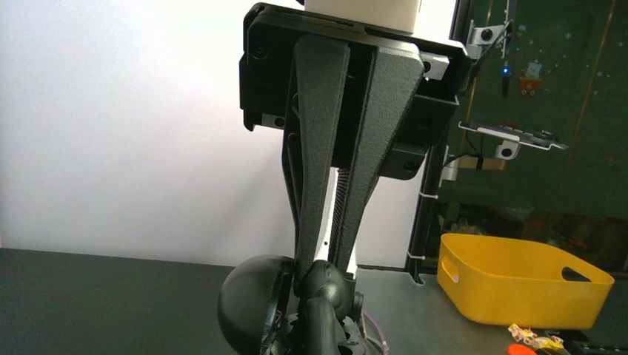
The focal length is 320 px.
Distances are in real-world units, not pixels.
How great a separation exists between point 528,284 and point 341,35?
665 mm

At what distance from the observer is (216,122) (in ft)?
2.382

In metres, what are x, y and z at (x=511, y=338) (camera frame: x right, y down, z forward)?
(0.371, 0.301, 0.606)

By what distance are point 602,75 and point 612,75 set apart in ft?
0.201

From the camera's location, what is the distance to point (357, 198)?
4.45 inches

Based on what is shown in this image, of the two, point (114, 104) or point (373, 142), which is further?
point (114, 104)

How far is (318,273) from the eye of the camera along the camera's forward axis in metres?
0.111

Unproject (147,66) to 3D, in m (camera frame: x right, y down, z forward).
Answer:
(-0.367, -0.247, 0.692)

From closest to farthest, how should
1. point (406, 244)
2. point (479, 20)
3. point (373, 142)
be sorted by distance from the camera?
point (373, 142) < point (479, 20) < point (406, 244)

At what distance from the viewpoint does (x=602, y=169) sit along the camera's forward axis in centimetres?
207.8

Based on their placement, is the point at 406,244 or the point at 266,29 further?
the point at 406,244

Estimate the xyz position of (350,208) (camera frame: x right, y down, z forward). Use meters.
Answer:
(0.012, 0.010, 0.113)

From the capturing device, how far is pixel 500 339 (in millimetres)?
603

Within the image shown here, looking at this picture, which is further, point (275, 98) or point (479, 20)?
point (479, 20)

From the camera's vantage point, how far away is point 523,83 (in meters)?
1.894

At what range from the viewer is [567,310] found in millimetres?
620

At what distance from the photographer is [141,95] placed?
70.4cm

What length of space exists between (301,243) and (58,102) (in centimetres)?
83.0

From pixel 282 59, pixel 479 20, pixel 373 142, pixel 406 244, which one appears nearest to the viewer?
pixel 373 142

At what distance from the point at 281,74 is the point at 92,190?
788mm

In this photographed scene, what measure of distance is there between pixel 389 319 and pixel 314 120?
0.604 m

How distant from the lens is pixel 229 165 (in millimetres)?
748

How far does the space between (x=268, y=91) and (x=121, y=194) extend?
0.742m
